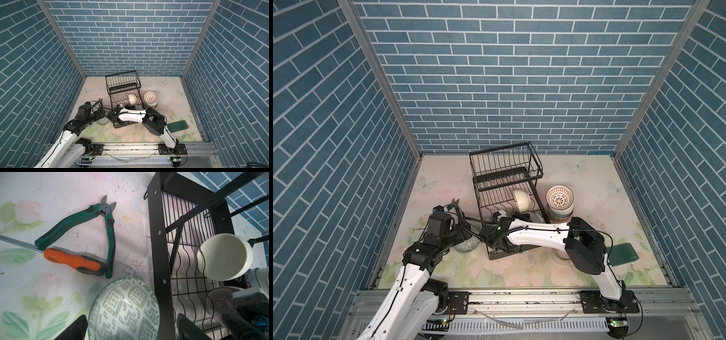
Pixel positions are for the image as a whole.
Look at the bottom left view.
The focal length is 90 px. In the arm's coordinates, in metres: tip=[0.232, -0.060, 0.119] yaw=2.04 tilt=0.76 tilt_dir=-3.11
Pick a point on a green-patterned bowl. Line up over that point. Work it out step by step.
Green-patterned bowl: at (123, 310)
Spot straight below the gripper: (110, 302)
Gap right in the picture ≈ 0.029 m
Gap up in the picture ≈ -0.017 m
Picture right, in the arm's axes = (cos(yaw), sin(yaw)) = (cos(2.04), sin(2.04)) = (-0.452, 0.892)
Picture up, in the arm's axes = (-sin(yaw), cos(yaw)) = (-0.892, -0.452)
Move = gap right * picture right + gap up * picture up = 0.029 * (-0.452, 0.892) + (-0.017) * (-0.892, -0.452) = (0.002, 0.034) m
Target = tip + move = (0.232, -0.060) + (0.002, 0.034) = (0.234, -0.026) m
Length of the move = sqrt(0.002^2 + 0.034^2) = 0.034 m
Already lined up (within 0.02 m)? 0.034 >= 0.02, so no
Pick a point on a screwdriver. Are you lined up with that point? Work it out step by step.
Screwdriver: at (75, 262)
Spot straight below the gripper: (110, 302)
Gap right in the picture ≈ -0.064 m
Gap up in the picture ≈ 0.066 m
Picture right, in the arm's axes = (cos(yaw), sin(yaw)) = (cos(2.04), sin(2.04)) = (-0.452, 0.892)
Picture up, in the arm's axes = (-sin(yaw), cos(yaw)) = (-0.892, -0.452)
Move = gap right * picture right + gap up * picture up = -0.064 * (-0.452, 0.892) + 0.066 * (-0.892, -0.452) = (-0.030, -0.087) m
Target = tip + move = (0.232, -0.060) + (-0.030, -0.087) = (0.202, -0.147) m
Length of the move = sqrt((-0.030)^2 + (-0.087)^2) = 0.092 m
Lined up (within 0.02 m)? 0.092 >= 0.02, so no
